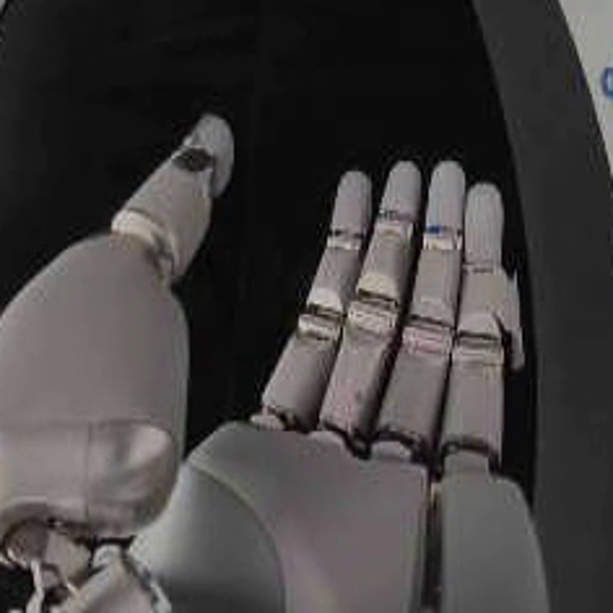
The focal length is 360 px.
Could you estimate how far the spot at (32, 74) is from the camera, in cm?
81.1 cm
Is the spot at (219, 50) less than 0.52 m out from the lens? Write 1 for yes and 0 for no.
0
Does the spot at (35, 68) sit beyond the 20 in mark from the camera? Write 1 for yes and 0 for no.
1
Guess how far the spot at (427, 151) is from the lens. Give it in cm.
64.4 cm
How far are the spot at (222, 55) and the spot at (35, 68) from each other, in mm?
713 mm
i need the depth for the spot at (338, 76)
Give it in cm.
69.1 cm
